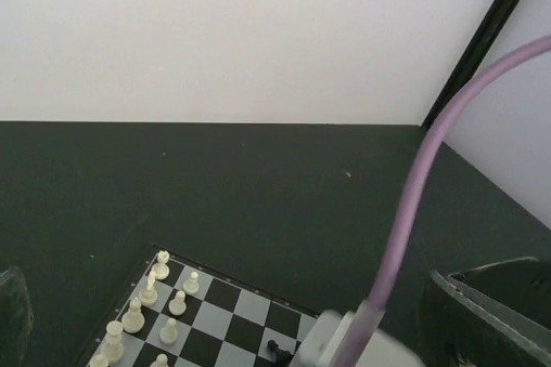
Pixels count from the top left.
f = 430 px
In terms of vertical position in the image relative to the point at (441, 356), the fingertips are further up.
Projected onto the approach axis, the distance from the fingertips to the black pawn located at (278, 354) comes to 19 centimetres.
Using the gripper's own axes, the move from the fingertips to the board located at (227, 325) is 0 centimetres right, 25 centimetres down and 22 centimetres forward.
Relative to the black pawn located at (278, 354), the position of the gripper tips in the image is higher.
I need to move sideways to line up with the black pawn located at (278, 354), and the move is 5 centimetres right.
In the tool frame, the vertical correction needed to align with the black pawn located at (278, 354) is 25 centimetres down.
